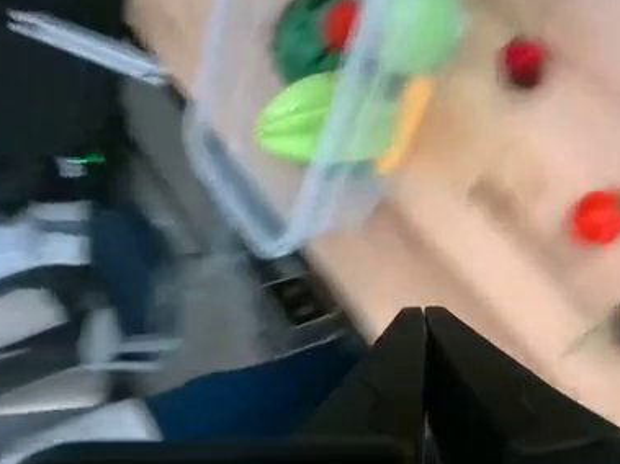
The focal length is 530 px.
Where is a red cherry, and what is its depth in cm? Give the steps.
Position in the image: (602, 219)
Edge pixels: (602, 191), (602, 244)
Size in the image = 244 - 191 = 53 px
Real size ≈ 2.2 cm
Depth = focal length × real size / size in the image = 530 × 2.2 / 53 = 22.0 cm
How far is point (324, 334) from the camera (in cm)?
37.2
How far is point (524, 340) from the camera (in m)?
0.282
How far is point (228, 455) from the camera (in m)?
0.035
